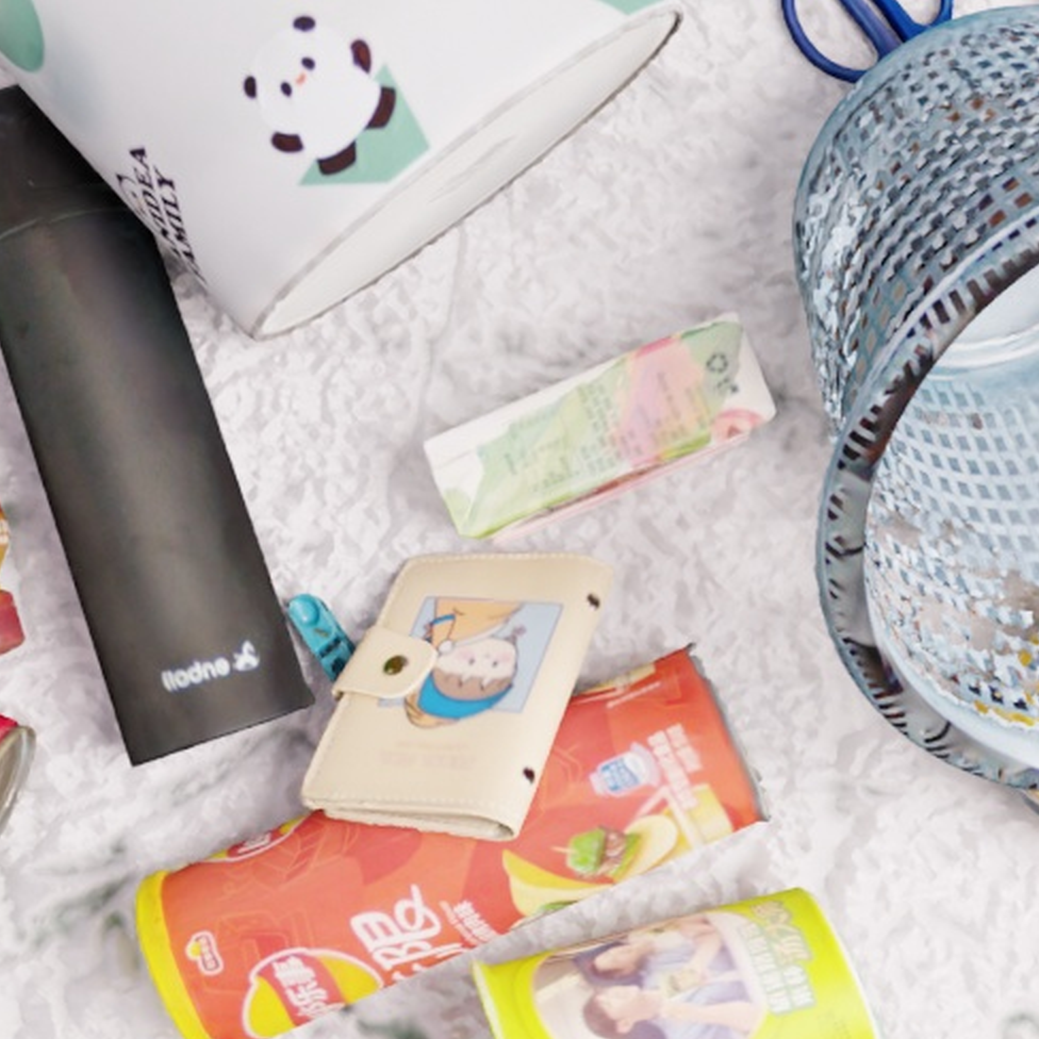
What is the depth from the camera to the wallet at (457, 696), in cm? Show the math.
Edge pixels: (505, 553), (401, 828)
Physical size across the line of sight: about 10.3 cm
Apparent size = sqrt((505 - 401)^2 + (828 - 553)^2) = 294 px
Focal length: about 1950 px
Distance = focal length * physical size / apparent size = 1950 * 10.3 / 294 = 68.3 cm
